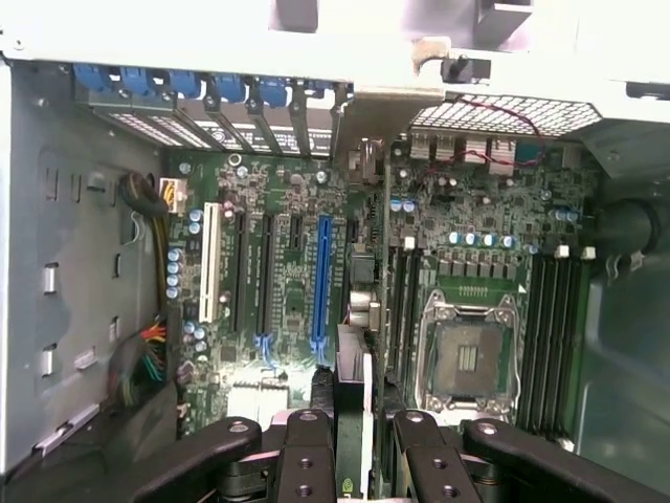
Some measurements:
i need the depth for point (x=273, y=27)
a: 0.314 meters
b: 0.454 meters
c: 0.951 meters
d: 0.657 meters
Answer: a
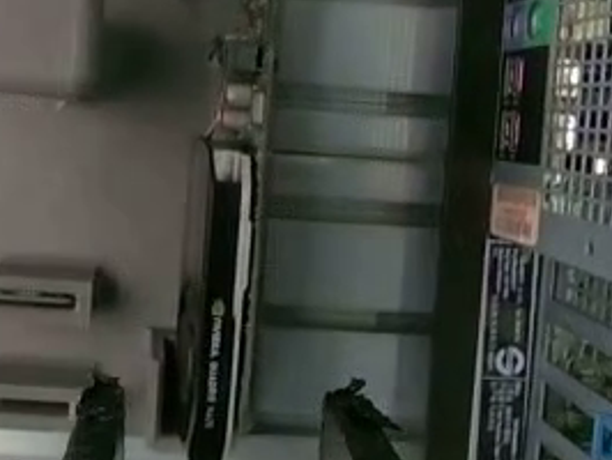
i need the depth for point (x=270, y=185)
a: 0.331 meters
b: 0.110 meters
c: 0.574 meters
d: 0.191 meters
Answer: a
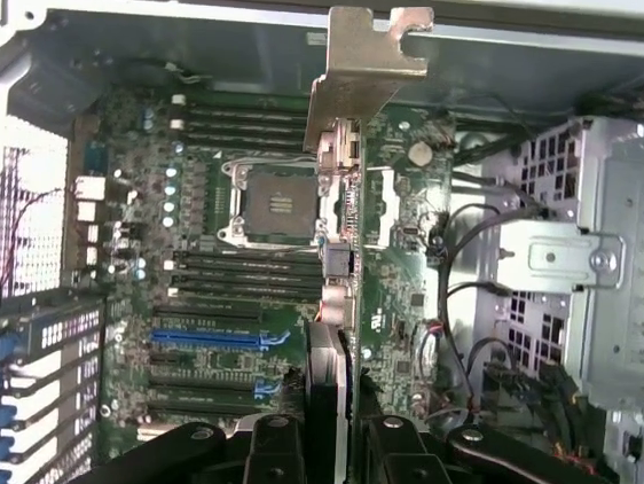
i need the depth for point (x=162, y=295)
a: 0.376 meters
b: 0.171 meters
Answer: a
